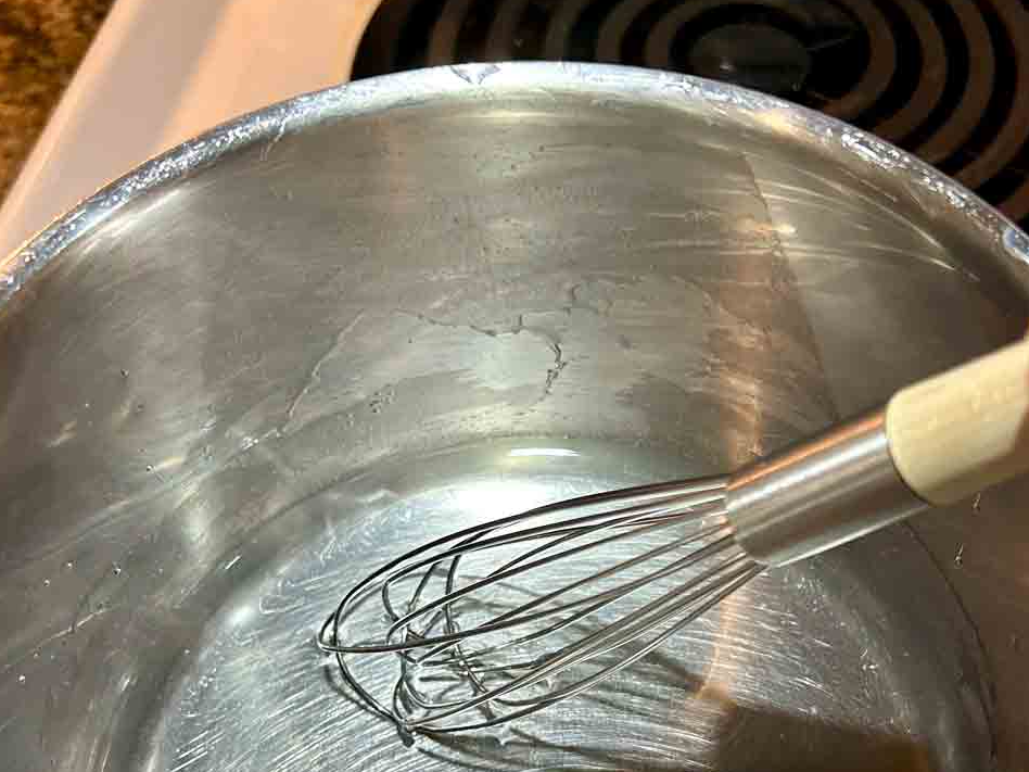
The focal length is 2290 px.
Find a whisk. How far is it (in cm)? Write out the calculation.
Position in the image: (658, 554)
Edge pixels: (345, 679), (1028, 408)
Size in the image = sqrt((1028 - 345)^2 + (679 - 408)^2) = 735 px
Actual size ≈ 14.5 cm
Distance from the camera = focal length * actual size / size in the image = 2290 * 14.5 / 735 = 45.2 cm
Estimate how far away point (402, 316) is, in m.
0.47
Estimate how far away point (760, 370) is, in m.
0.47
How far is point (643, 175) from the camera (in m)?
0.43
